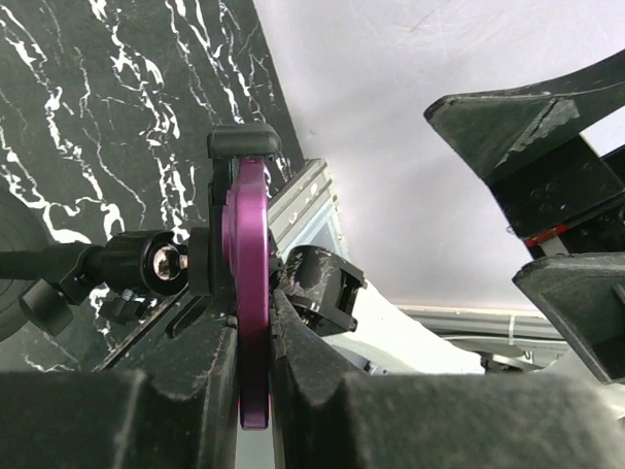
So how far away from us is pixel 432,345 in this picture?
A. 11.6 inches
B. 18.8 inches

B

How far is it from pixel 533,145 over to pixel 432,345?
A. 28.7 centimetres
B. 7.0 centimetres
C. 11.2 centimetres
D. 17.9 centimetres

A

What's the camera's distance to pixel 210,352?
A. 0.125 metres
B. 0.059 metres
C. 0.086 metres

C

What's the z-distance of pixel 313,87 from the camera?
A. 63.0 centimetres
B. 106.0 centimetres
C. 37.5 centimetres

A

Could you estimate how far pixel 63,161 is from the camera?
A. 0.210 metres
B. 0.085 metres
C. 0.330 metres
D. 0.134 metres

C

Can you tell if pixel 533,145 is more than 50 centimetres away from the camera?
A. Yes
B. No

B

